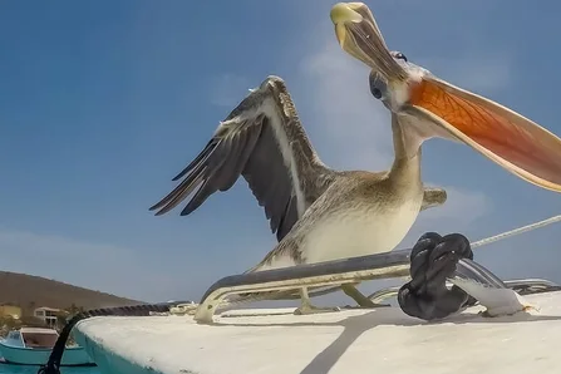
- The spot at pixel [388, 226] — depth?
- It's about 187.1 cm away.
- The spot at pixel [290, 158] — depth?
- It's about 269.4 cm away.
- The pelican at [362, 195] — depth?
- It's about 186.9 cm away.
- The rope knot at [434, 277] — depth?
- It's about 131.3 cm away.
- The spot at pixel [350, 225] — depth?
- It's about 188.0 cm away.
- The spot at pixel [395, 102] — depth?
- It's about 163.9 cm away.
